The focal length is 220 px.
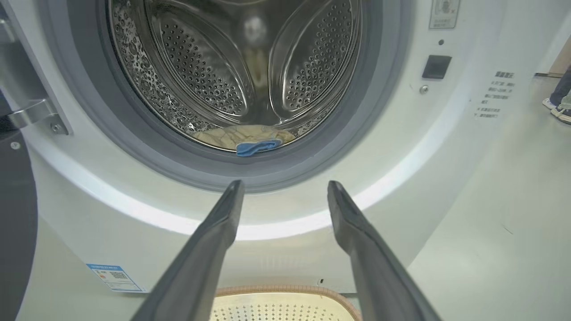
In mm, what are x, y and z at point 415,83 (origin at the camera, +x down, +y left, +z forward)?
(-70, -131, 216)

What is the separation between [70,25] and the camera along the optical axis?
0.180 m

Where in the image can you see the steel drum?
[200, 67]

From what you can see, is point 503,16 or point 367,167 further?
point 367,167

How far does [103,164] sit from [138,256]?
18.0 cm

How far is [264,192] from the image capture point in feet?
0.999

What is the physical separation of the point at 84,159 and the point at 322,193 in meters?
0.306

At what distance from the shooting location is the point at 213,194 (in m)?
0.305

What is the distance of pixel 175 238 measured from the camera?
1.073 feet

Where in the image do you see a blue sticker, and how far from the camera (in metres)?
(113,277), 0.403 metres

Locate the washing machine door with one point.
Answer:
(13, 223)

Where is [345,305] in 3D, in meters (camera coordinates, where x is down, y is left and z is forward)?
(0.229, -0.093, 0.326)

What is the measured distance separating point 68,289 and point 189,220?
41.7cm

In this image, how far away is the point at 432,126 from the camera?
0.772 ft

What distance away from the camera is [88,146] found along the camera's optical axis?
252 millimetres

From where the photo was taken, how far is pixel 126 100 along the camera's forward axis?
0.864ft

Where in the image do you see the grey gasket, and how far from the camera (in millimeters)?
(134, 147), 254 millimeters

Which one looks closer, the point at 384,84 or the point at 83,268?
the point at 384,84

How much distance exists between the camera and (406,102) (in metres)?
0.227

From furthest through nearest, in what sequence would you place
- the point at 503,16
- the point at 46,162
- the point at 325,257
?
the point at 325,257, the point at 46,162, the point at 503,16

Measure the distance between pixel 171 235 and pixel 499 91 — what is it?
433 mm
